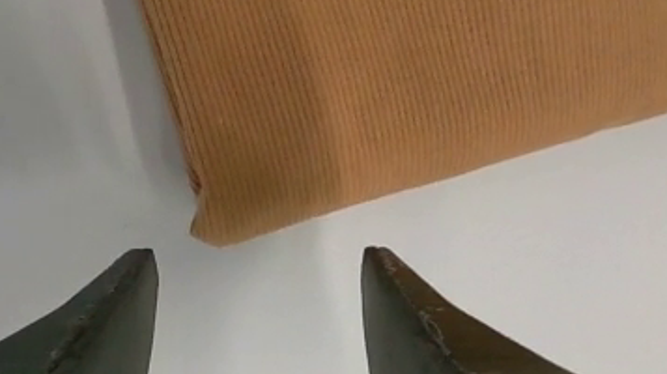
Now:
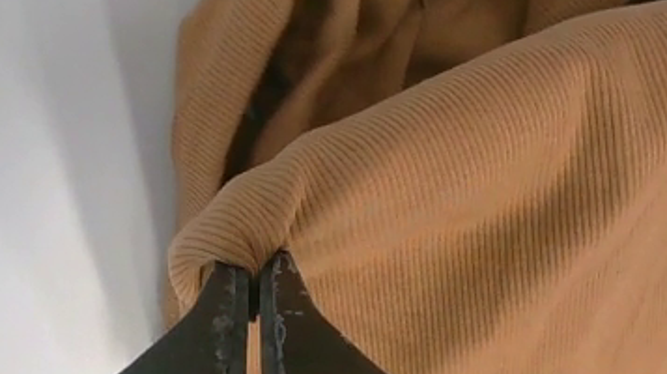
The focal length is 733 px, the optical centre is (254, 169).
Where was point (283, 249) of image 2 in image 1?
moved
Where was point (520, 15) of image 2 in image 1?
out of view
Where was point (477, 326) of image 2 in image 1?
moved
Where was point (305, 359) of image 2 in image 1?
on the gripper
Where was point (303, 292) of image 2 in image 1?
on the gripper
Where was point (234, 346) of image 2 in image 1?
on the gripper
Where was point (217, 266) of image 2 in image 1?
on the gripper
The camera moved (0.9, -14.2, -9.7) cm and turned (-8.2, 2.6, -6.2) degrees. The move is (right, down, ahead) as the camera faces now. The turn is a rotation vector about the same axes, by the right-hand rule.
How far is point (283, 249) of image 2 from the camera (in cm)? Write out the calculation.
Same point in image 1: it moved, so can't triangulate
Depth by eye ≈ 13.8 cm
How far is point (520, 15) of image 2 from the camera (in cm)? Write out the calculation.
Same point in image 1: out of view, so can't triangulate
Depth by eye ≈ 22.8 cm
